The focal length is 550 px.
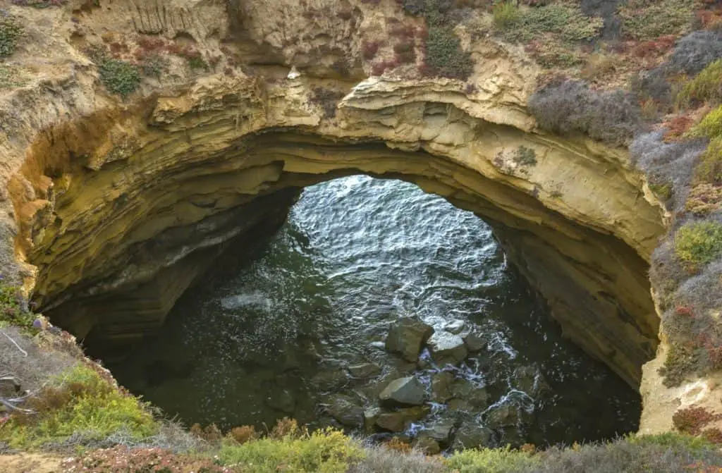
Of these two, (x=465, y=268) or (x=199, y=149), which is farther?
(x=465, y=268)

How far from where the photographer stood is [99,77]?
46.4ft

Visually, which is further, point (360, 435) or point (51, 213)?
point (360, 435)

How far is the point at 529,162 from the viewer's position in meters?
14.8

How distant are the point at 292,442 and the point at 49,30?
466 inches

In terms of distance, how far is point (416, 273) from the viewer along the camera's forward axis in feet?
72.7

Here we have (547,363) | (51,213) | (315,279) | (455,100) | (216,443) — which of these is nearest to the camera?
(216,443)

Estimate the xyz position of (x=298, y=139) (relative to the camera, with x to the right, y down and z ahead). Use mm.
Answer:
(-1980, -3065, 17594)

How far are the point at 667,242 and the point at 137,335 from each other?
1644cm

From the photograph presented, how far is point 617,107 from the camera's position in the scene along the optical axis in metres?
13.4

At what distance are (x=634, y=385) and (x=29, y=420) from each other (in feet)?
51.8

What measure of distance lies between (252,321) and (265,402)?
12.1ft

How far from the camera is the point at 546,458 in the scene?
825 centimetres

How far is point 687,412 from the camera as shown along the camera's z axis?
26.5 feet

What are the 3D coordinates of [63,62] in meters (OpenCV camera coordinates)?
(-7.24, -4.24, 13.51)

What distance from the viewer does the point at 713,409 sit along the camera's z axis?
26.0 feet

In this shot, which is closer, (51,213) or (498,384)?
(51,213)

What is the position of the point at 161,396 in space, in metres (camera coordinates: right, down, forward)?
(-6.30, 5.04, 17.47)

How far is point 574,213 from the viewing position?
46.5ft

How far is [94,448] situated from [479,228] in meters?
19.4

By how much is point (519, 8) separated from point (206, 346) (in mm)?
14947

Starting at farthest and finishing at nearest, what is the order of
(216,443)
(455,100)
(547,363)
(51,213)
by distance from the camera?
(547,363)
(455,100)
(51,213)
(216,443)

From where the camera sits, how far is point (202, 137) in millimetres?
16016
